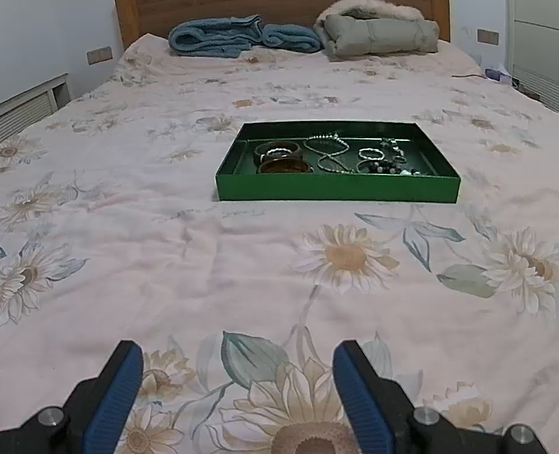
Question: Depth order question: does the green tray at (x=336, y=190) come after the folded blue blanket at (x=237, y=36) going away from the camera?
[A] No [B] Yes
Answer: A

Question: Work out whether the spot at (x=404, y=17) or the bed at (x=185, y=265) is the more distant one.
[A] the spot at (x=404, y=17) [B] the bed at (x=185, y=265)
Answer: A

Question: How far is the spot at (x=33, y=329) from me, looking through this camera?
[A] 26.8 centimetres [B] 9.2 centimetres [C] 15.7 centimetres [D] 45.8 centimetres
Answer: A

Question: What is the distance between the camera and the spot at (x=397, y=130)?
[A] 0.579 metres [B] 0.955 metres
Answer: A

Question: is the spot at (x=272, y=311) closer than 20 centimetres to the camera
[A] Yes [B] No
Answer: B

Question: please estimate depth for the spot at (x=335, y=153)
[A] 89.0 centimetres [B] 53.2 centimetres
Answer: B

